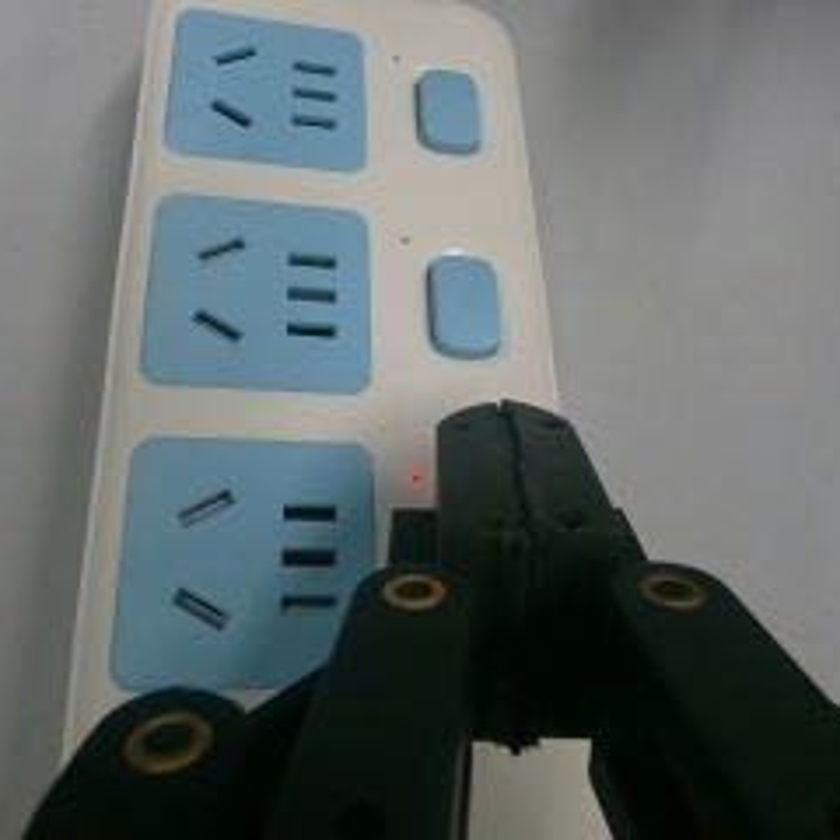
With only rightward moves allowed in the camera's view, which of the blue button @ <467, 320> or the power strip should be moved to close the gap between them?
The power strip
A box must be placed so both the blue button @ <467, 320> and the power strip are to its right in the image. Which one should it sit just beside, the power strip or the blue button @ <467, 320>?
The power strip
